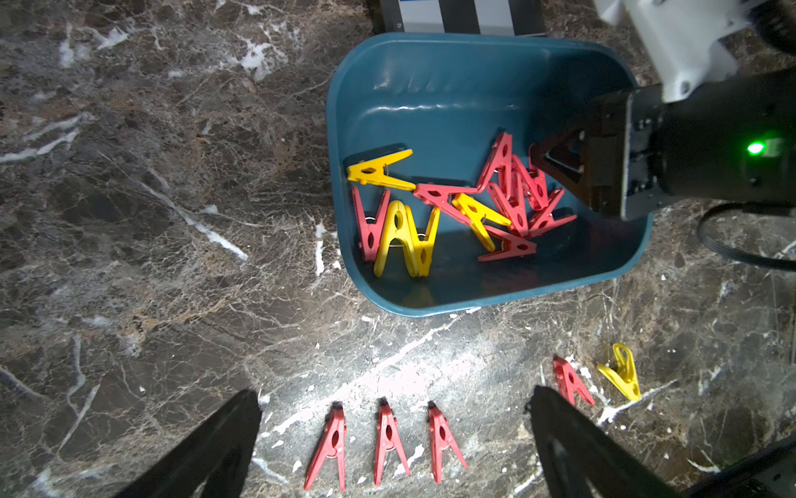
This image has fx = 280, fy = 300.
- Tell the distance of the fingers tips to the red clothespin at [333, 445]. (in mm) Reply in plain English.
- From the end effector fingertips to the red clothespin at [333, 445] it is 160 mm.
